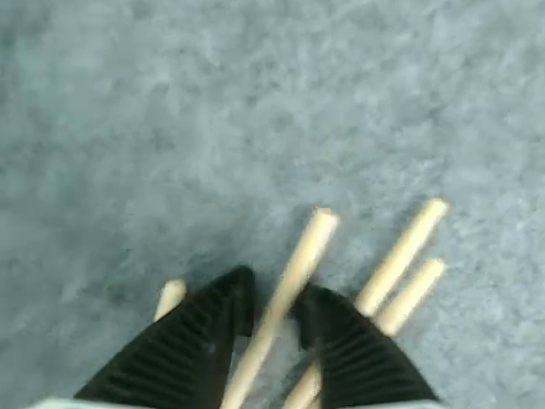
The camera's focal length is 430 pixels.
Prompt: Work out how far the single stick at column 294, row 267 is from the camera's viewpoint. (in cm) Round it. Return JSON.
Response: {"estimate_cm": 11}

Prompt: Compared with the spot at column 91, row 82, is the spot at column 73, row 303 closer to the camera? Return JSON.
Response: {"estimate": false}

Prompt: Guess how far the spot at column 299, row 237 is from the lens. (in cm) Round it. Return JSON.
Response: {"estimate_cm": 11}

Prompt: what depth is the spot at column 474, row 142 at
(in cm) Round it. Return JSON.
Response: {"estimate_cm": 9}

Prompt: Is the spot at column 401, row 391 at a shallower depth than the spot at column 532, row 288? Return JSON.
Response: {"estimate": true}

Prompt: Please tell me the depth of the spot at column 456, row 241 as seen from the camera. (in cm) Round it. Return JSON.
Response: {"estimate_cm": 11}

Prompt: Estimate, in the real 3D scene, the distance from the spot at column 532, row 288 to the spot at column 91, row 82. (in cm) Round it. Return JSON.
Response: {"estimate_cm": 12}

